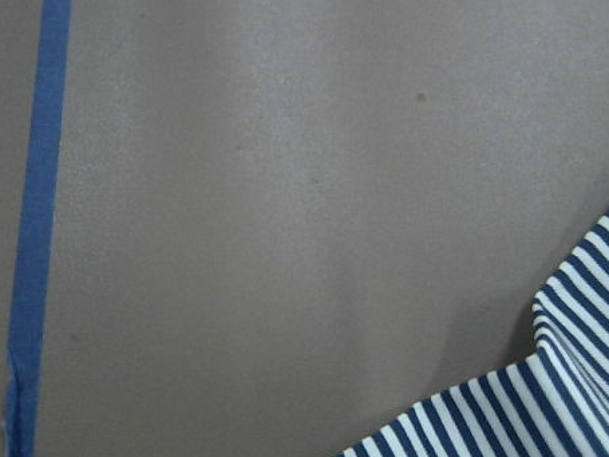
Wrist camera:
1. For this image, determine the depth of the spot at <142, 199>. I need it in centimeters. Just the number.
19.9
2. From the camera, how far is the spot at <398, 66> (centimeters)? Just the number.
21.4
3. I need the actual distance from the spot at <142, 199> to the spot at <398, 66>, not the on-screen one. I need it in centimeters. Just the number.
9.7
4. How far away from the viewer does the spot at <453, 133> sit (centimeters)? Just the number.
20.8
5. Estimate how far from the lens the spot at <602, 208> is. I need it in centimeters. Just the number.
20.2
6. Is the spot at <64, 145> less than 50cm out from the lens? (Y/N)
Y.
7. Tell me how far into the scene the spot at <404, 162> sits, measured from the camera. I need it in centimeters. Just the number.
20.5
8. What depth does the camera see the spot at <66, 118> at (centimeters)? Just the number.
20.6
